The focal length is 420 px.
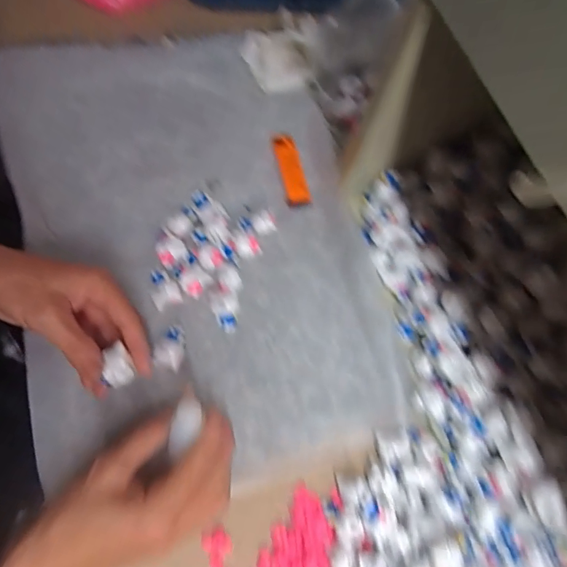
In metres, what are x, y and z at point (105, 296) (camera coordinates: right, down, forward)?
(-0.128, 0.009, 0.299)

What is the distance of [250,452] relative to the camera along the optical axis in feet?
1.09

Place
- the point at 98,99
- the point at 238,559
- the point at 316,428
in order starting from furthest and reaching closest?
the point at 98,99
the point at 316,428
the point at 238,559

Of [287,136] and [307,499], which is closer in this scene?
[307,499]

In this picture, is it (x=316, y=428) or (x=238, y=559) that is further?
(x=316, y=428)

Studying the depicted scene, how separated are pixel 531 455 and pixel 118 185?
41.1 centimetres

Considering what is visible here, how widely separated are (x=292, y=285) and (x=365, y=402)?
0.12m

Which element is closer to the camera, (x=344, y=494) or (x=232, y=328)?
(x=344, y=494)

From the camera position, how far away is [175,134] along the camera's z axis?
16.80 inches

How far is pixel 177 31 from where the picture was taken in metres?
0.47

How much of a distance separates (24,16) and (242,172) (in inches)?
12.37

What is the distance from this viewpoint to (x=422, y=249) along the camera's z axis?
0.38m

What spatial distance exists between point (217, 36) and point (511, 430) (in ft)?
1.61

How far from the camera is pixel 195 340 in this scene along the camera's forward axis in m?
0.36

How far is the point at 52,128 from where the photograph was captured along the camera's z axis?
39.8 cm

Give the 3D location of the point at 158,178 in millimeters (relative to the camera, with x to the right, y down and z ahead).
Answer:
(-122, -102, 403)

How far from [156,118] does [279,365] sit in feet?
0.92

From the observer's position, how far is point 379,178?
39.8 centimetres

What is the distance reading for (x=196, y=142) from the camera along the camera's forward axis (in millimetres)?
430

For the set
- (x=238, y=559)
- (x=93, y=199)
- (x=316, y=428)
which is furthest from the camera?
(x=93, y=199)

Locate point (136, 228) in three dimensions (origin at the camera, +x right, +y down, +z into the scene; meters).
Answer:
(-0.136, -0.051, 0.384)

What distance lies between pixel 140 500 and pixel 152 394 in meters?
0.09

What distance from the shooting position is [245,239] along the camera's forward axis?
38.9 centimetres
